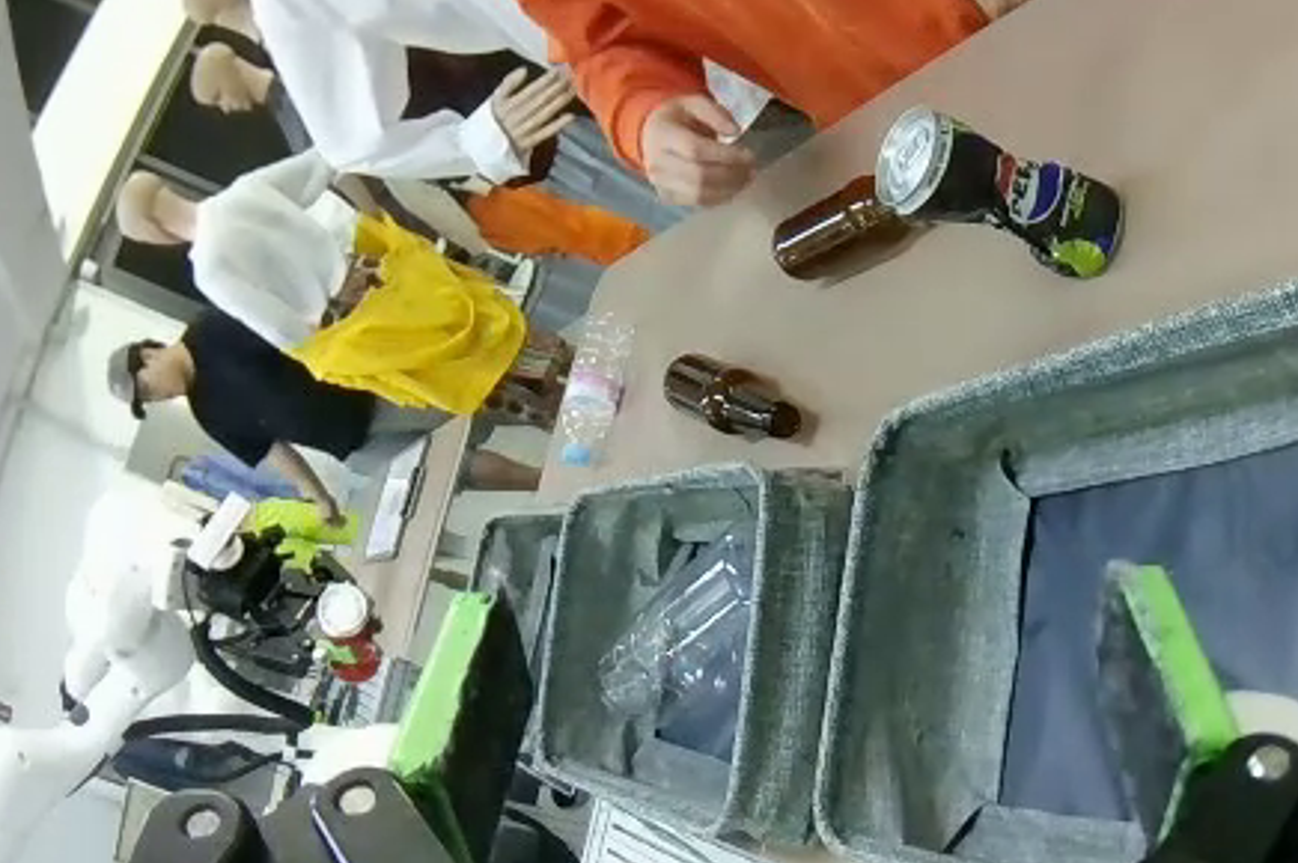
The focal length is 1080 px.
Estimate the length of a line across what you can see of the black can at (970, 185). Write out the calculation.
True span ~ 13.9 cm
Edges: (882, 148), (1118, 248)
Span in the image = sqrt((1118 - 882)**2 + (248 - 148)**2) = 256 px
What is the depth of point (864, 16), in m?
0.823
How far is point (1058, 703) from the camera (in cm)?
47.8
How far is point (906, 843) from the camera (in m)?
0.474
